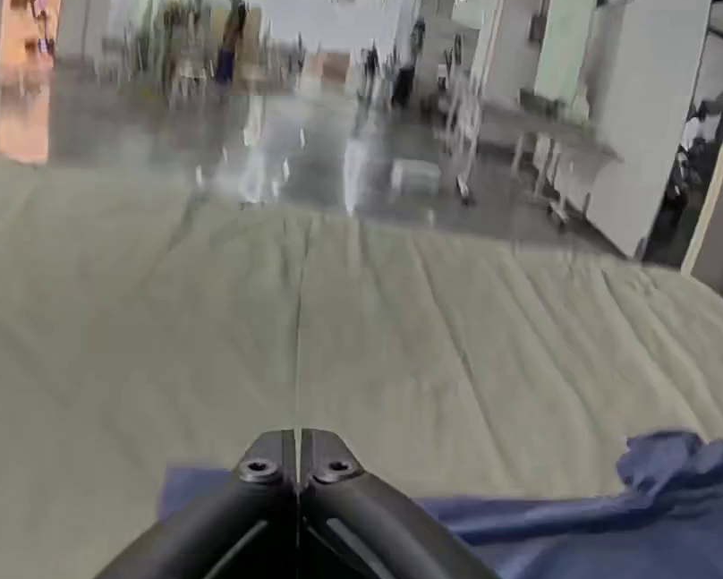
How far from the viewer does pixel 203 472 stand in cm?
38.9

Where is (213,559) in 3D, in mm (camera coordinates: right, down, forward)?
(-21, 42, 70)

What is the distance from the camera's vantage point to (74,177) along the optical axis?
36.25 inches

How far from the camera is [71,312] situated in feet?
1.723

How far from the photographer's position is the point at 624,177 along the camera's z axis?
3.177 m

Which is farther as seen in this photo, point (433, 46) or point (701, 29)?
point (433, 46)

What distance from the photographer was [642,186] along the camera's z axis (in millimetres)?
2916

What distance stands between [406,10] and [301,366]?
719.2 centimetres

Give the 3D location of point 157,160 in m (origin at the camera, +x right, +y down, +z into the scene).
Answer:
(-1.232, -0.767, 2.849)

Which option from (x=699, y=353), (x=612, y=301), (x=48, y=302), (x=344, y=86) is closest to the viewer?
(x=48, y=302)

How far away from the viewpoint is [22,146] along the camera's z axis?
8.236 feet

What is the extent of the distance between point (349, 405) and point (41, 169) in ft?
2.783

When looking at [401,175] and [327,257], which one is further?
[401,175]

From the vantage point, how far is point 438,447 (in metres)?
0.501

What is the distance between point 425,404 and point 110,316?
0.371 meters

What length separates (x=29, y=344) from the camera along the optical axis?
452 mm

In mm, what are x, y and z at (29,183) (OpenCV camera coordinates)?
(-639, -188, 826)

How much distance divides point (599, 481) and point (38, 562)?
1.699ft

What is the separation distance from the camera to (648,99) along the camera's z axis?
2.924m

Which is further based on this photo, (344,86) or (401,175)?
(344,86)

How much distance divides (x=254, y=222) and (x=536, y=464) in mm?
653

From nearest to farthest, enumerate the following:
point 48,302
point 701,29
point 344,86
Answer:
1. point 48,302
2. point 701,29
3. point 344,86

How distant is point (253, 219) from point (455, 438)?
23.37 inches
